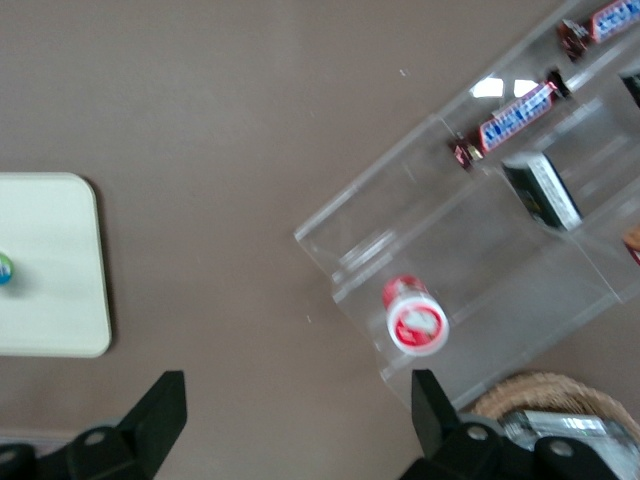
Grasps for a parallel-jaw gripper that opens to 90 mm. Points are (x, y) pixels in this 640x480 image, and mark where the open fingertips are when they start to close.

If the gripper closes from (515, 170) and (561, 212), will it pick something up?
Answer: No

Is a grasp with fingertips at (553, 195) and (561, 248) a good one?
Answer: No

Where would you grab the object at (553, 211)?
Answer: [[512, 207], [565, 175]]

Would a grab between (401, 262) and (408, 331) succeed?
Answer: No

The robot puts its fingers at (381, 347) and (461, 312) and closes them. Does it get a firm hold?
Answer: Yes

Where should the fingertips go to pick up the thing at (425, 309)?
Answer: [[378, 329], [448, 301]]

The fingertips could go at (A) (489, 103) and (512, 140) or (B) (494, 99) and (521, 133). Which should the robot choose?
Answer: B

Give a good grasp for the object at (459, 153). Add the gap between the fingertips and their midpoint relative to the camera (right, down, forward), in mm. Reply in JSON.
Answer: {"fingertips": [[496, 99], [519, 133]], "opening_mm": 50, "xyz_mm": [221, -149, 461]}

